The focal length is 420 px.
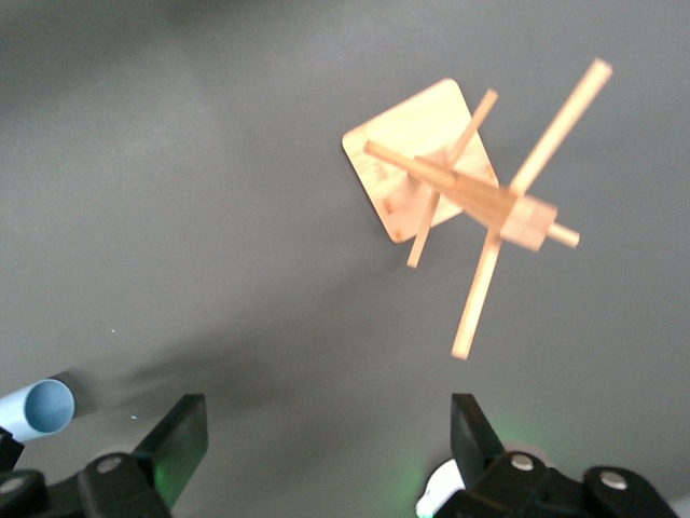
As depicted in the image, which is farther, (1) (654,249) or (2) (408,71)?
(1) (654,249)

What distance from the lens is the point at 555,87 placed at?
20.89 inches

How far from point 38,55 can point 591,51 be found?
2.241 feet

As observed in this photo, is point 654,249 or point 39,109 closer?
point 39,109

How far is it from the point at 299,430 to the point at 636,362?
54.6 centimetres

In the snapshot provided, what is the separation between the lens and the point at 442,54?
0.515 meters

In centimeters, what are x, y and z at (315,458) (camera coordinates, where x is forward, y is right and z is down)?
(68.9, -5.5, 32.7)

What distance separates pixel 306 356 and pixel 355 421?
14.0cm

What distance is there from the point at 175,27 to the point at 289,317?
402 millimetres

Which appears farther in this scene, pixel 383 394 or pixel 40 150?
pixel 383 394

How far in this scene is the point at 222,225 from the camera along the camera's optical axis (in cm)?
57.0

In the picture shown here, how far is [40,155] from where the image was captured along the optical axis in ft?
1.763

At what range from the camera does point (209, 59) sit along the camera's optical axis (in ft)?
1.672

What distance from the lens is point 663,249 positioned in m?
0.598

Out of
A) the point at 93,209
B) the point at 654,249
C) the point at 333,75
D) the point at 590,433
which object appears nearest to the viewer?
the point at 333,75

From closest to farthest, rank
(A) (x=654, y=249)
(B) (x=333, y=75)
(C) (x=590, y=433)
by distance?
(B) (x=333, y=75), (A) (x=654, y=249), (C) (x=590, y=433)

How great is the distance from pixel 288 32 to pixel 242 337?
0.416 metres

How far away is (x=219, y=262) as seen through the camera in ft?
1.922

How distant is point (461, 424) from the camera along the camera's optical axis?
0.433ft

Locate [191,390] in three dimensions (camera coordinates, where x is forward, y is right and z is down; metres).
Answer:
(0.644, -0.243, 0.201)

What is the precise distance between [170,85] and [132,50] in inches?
2.31

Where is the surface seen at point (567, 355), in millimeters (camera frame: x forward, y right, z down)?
(645, 341, 148)

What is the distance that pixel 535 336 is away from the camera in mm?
634
